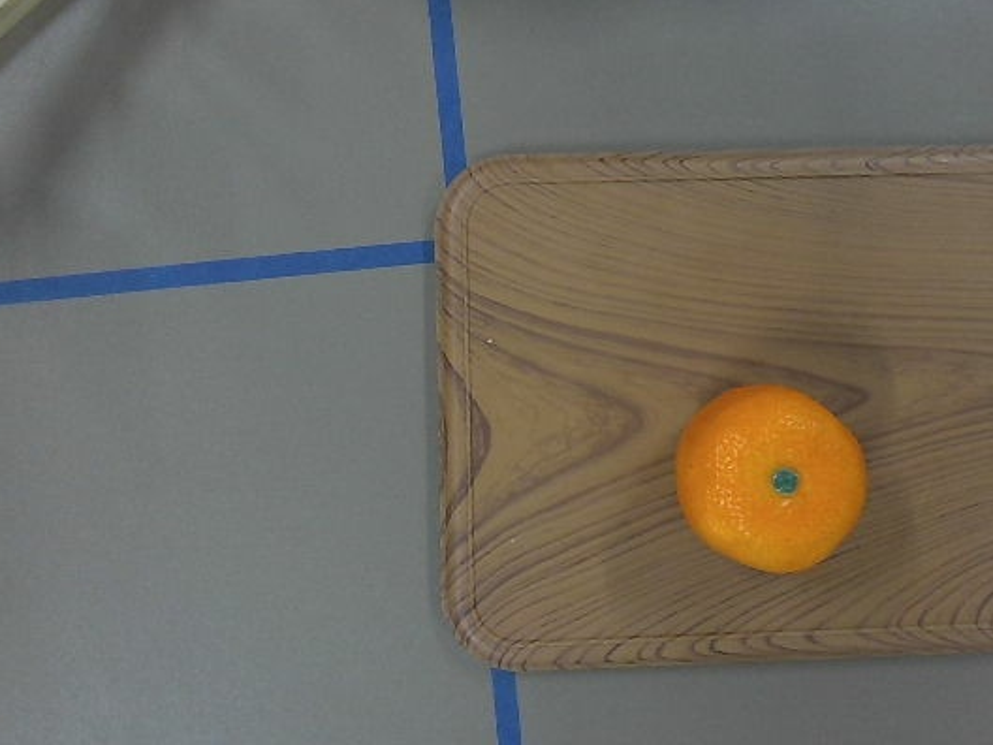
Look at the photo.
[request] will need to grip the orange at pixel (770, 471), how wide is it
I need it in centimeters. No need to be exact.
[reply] 7 centimeters
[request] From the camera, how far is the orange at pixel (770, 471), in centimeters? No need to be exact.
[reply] 33 centimeters
